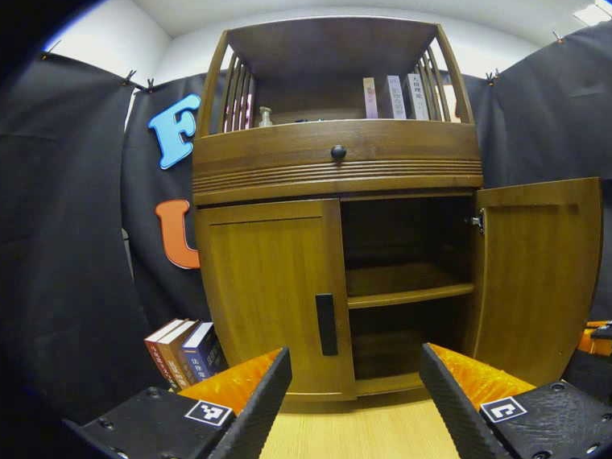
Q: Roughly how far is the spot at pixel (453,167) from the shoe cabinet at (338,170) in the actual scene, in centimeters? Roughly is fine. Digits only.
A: 22
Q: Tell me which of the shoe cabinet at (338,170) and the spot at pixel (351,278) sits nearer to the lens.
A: shoe cabinet at (338,170)
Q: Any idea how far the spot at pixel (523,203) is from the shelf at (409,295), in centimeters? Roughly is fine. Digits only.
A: 28
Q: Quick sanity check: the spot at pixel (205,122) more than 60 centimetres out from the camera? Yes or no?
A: no
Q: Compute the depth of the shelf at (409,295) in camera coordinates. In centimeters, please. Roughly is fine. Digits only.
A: 45
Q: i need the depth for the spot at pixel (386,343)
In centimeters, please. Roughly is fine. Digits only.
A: 70
